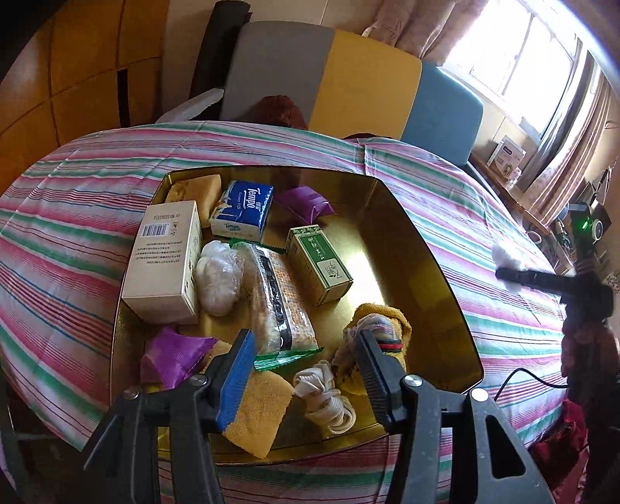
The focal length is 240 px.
[request] So which is further, the spot at pixel (297, 404) or the spot at pixel (488, 132)?
A: the spot at pixel (297, 404) B: the spot at pixel (488, 132)
[reply] B
[request] Is the spot at pixel (394, 290) at a shallower depth than the spot at pixel (396, 378)?
A: No B: Yes
[reply] A
[request] How far does the camera sit from the spot at pixel (261, 277)?
A: 183.2 cm B: 17.5 cm C: 83.8 cm D: 38.3 cm
[reply] B
[request] The spot at pixel (131, 329) is how far from the camera?
A: 13.9 cm B: 9.7 cm C: 19.9 cm D: 6.8 cm
[reply] A
[request] Give me the depth of the spot at pixel (333, 374).
A: 45.9 cm B: 27.4 cm C: 16.3 cm D: 9.7 cm
[reply] C
[request] Estimate the distance that separates the spot at pixel (297, 404) and the spot at pixel (488, 132).
A: 1342.3 cm B: 672.2 cm C: 336.6 cm D: 168.5 cm
[reply] D
